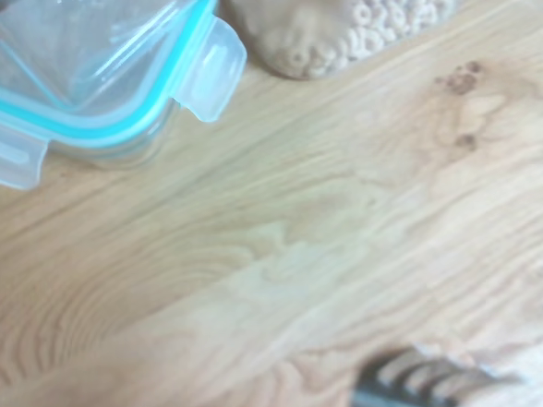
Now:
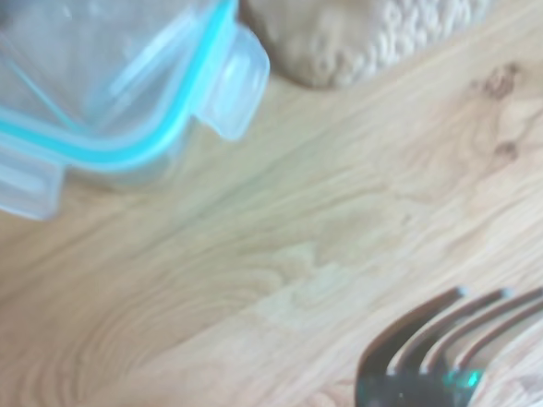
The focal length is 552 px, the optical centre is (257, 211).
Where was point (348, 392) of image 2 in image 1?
[312, 361]
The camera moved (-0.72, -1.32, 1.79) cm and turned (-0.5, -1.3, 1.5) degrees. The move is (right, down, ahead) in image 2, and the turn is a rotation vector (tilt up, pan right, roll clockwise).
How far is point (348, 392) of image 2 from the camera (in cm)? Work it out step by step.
In image 1: (312, 361)
Lens distortion: small
Corrected for the turn = (312, 361) rotated by (0.5, 1.3, -1.5) degrees = (328, 355)
Disparity in y = 355 - 392 = -37 px
Pixels from centre = 355 - 211 = 144 px
Depth = (focal length · move down - pixels from centre · move ahead) / disparity = (552 · (-1.32) - 144 · 1.79) / (-37) = (-728.64 - 257.76) / (-37) = -986.4 / (-37) = 26.7 cm
